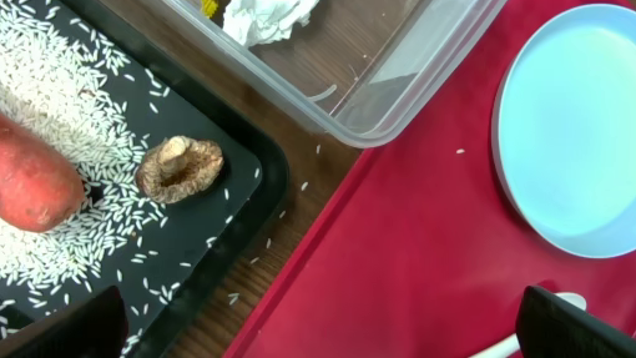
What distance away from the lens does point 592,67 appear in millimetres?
305

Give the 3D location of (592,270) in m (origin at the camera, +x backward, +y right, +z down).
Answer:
(-0.318, 0.219, 0.072)

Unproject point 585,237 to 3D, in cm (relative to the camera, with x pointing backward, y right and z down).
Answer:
(-30.7, 20.6, 4.5)

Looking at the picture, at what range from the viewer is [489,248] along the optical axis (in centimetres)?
29.4

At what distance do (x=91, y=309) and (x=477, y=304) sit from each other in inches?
10.75

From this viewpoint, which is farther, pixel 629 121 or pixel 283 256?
pixel 629 121

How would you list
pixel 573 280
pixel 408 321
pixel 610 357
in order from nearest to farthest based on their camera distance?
pixel 610 357, pixel 408 321, pixel 573 280

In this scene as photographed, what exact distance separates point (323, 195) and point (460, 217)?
10.2cm

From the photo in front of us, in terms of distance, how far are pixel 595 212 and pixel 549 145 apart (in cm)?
6.9

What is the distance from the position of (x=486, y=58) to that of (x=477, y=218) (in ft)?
0.38

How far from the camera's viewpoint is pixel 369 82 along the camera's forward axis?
0.807 feet

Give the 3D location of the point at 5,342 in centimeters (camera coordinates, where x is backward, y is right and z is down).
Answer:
(-6.8, -5.2, 2.7)

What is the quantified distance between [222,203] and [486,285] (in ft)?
0.65

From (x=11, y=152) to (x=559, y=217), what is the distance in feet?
1.15

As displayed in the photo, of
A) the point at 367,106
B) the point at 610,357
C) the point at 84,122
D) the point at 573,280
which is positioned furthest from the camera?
the point at 573,280

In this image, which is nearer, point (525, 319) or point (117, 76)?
point (525, 319)

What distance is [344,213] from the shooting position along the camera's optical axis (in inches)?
10.46

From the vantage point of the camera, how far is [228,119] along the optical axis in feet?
0.78

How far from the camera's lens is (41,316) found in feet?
0.75

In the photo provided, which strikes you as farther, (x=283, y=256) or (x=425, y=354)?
(x=425, y=354)

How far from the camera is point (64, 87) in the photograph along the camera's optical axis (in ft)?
0.73

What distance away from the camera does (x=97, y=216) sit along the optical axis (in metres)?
0.23

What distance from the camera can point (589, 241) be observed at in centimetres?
30.5
